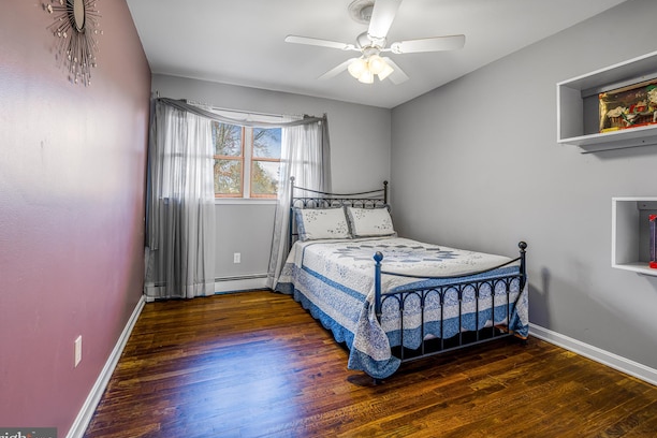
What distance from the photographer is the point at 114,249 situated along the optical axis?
2.11 meters

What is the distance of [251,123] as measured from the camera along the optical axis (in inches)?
151

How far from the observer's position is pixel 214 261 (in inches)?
146

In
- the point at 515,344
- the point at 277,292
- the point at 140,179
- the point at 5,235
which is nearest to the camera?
the point at 5,235

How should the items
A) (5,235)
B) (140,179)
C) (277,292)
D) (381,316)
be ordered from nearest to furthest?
(5,235)
(381,316)
(140,179)
(277,292)

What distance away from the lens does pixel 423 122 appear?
4.09 meters

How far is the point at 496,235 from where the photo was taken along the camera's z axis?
3.11 m

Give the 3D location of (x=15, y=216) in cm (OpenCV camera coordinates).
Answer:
(-94, -1, 95)

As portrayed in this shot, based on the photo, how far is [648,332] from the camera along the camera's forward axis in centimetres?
206

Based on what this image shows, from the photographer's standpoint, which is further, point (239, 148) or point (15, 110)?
point (239, 148)

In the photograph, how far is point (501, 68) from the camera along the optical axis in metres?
3.06

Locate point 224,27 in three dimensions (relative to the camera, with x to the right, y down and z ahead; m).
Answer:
(-0.85, -1.57, 2.64)

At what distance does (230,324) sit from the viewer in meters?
2.89

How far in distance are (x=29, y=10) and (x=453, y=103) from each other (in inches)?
141

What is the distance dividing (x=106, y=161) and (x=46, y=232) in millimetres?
894

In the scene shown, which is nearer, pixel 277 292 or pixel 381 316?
pixel 381 316

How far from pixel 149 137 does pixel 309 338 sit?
2.71 meters

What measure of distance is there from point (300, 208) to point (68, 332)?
2784mm

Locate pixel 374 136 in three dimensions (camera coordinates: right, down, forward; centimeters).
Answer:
(66, -119, 467)

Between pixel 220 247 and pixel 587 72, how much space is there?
3830mm

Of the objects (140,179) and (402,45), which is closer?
(402,45)

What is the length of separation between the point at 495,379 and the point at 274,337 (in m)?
1.63

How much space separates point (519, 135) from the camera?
9.49 feet
